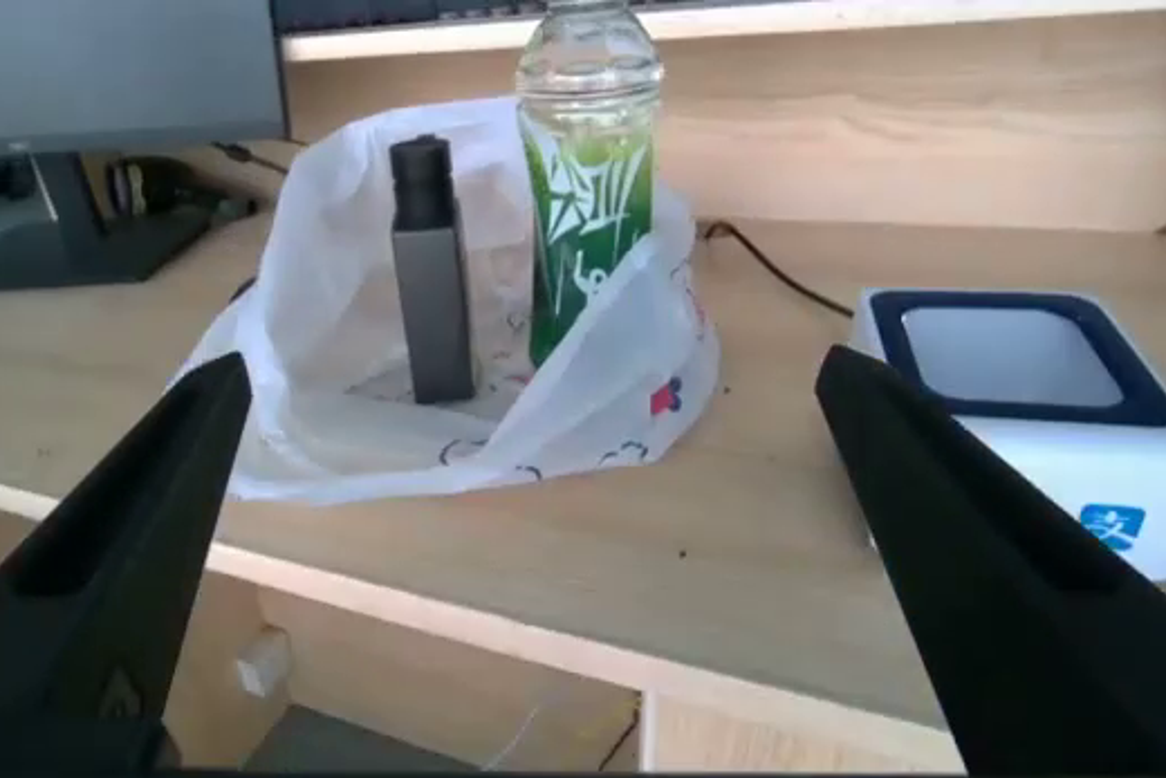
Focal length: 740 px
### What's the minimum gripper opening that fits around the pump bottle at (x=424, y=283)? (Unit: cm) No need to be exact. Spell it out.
Four centimetres

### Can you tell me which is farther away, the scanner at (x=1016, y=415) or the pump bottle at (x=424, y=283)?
The pump bottle

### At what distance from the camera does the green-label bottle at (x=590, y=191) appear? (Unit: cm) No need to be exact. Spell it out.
Thirty-four centimetres

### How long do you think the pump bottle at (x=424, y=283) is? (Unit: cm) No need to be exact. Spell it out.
Fifteen centimetres

